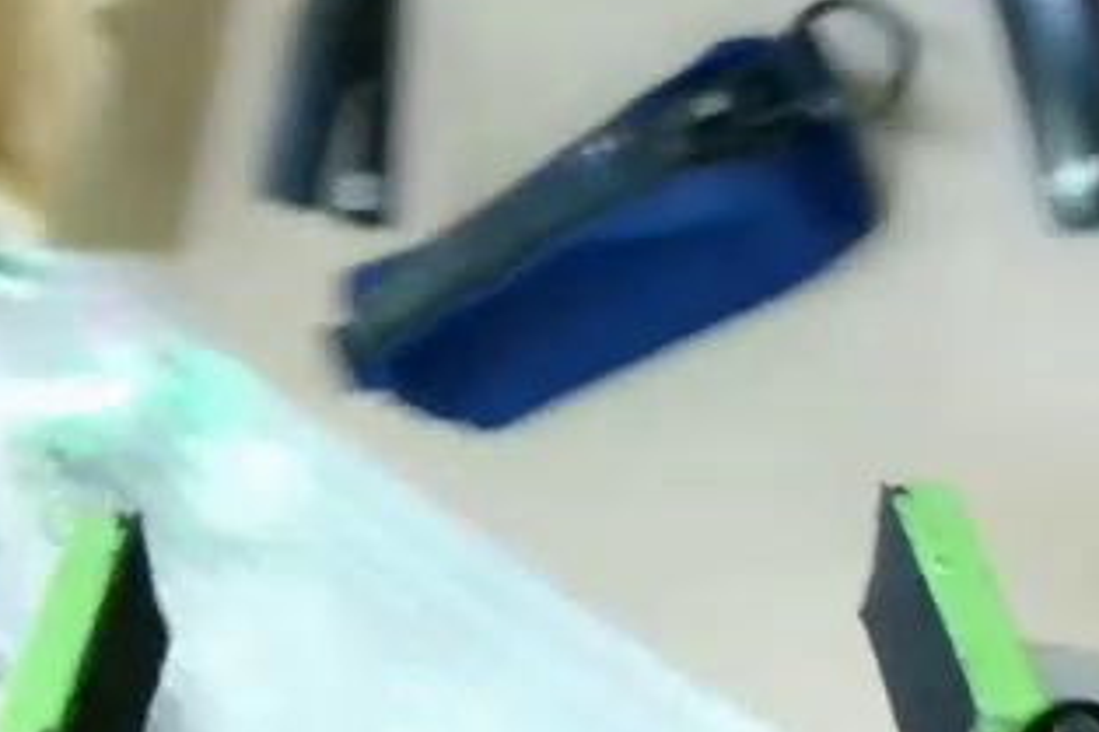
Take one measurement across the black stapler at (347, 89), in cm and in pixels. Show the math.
Physical size ≈ 5.3 cm
Edge pixels: (282, 87), (397, 92)
Size in pixels = √((397 - 282)² + (92 - 87)²) = 115 px
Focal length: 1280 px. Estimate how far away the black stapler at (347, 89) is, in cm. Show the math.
Depth = focal length × physical size / size in pixels = 1280 × 5.3 / 115 = 59.0 cm
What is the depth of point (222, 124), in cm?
64.9
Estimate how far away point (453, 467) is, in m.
0.546
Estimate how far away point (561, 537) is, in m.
0.508
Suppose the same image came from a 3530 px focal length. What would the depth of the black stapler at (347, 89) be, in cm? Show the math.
Depth = focal length × physical size / size in pixels = 3530 × 5.3 / 115 = 162.7 cm
